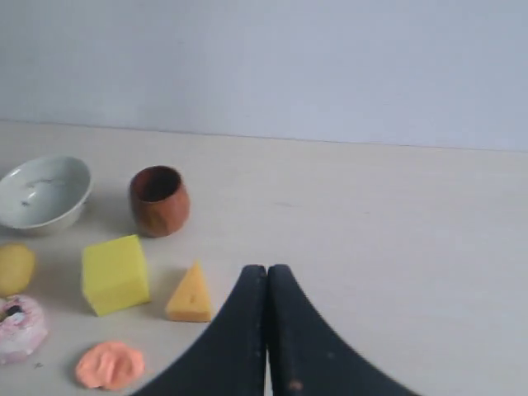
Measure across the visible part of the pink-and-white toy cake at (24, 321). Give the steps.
True size ≈ 6.7 cm
Endpoints: (24, 295), (24, 359)
Apparent size = 359 − 295 = 64 px
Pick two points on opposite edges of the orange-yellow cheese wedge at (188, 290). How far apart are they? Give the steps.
True size ≈ 5.8 cm
Endpoints: (188, 269), (188, 321)
Apparent size = 321 − 269 = 52 px
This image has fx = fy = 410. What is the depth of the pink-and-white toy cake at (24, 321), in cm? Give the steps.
Distance = focal length × true size ÷ apparent size = 410 × 6.7 ÷ 64 = 42.9 cm
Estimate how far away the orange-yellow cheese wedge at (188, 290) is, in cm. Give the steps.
Distance = focal length × true size ÷ apparent size = 410 × 5.8 ÷ 52 = 45.7 cm
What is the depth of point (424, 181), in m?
0.626
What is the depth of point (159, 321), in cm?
47.9
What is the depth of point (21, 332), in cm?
43.3
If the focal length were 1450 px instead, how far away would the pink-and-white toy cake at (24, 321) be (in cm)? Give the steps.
Distance = focal length × true size ÷ apparent size = 1450 × 6.7 ÷ 64 = 151.8 cm
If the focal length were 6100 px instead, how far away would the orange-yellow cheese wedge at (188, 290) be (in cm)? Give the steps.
Distance = focal length × true size ÷ apparent size = 6100 × 5.8 ÷ 52 = 680.4 cm
